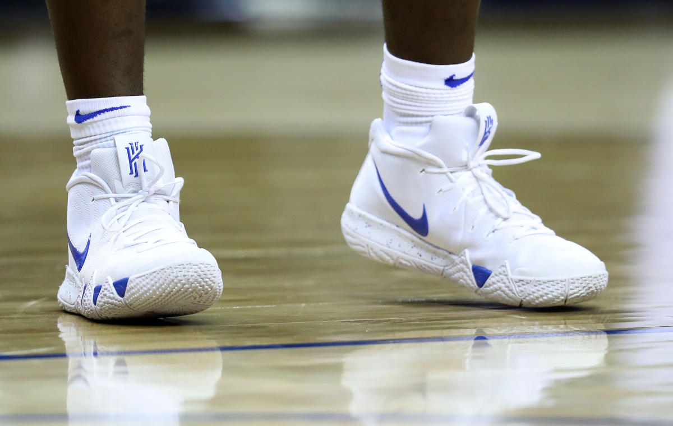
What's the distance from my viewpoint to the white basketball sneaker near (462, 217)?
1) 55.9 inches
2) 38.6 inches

1) 55.9 inches

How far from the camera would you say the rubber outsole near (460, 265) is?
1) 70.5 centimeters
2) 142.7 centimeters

2) 142.7 centimeters

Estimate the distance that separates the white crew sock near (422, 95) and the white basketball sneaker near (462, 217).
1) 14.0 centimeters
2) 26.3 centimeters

1) 14.0 centimeters

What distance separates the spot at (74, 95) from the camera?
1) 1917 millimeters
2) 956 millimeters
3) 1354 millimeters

3) 1354 millimeters

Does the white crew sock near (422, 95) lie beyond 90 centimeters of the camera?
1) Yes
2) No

1) Yes

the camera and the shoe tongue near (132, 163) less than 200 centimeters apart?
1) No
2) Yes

2) Yes

